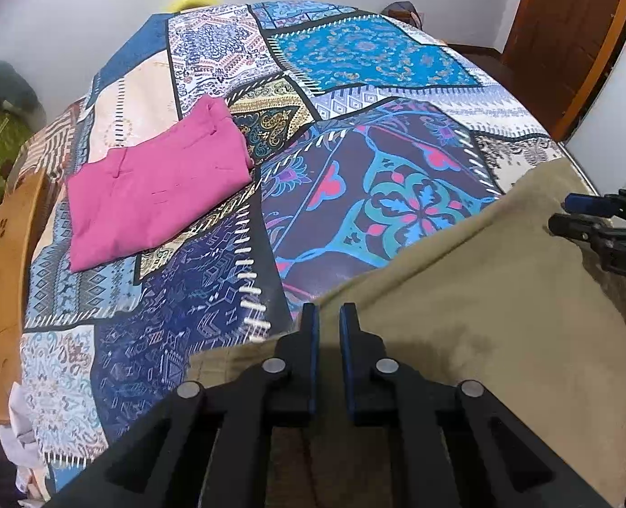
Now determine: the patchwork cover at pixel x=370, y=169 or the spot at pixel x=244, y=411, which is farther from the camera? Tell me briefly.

Looks like the patchwork cover at pixel x=370, y=169.

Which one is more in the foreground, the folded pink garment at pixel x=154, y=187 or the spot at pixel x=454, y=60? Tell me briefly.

The folded pink garment at pixel x=154, y=187, it seems.

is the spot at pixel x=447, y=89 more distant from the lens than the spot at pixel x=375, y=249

yes

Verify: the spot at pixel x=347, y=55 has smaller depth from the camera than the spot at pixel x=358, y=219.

no

